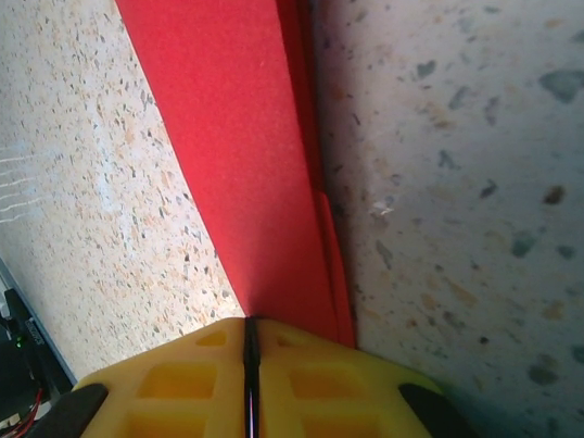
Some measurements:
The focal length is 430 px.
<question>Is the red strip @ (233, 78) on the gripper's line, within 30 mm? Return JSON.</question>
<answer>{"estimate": false}</answer>
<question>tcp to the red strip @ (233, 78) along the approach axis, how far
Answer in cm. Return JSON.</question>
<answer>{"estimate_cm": 0.6}</answer>
